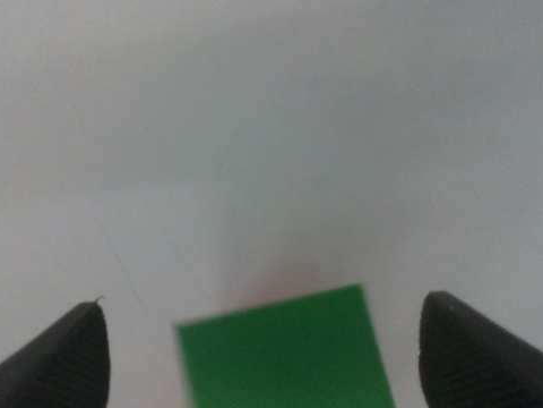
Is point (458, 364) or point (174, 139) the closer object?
point (458, 364)

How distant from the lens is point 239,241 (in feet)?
0.780

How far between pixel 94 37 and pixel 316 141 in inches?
5.04

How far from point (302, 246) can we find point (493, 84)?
124 mm

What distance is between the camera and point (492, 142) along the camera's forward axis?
0.248 m

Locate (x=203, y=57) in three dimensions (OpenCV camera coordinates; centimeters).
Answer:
(-3.5, -7.5, 26.3)

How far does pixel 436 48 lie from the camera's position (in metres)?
0.263

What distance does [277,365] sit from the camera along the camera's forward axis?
133 millimetres

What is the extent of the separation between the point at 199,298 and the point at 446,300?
0.461 ft

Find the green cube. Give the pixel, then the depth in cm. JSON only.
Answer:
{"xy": [281, 351], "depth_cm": 13.4}

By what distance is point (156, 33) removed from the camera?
266 millimetres

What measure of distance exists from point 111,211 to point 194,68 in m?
0.084

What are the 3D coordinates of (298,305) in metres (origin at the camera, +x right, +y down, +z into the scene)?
(0.007, 0.027, 0.137)

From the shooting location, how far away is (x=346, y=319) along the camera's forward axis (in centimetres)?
13.5

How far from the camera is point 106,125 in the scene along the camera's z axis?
25.3 cm

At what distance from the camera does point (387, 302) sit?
0.753 feet

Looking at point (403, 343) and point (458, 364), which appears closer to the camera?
point (458, 364)
